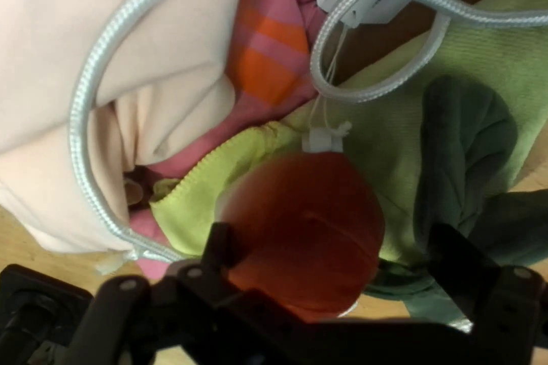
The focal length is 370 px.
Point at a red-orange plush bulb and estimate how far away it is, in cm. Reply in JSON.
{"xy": [302, 212], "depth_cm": 14.1}
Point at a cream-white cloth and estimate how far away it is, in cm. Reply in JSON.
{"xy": [13, 43], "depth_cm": 12.5}
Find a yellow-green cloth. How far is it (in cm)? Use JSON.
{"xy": [525, 61], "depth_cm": 16.0}
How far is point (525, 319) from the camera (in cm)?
8.7
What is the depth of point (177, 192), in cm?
18.9
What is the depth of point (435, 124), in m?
0.15
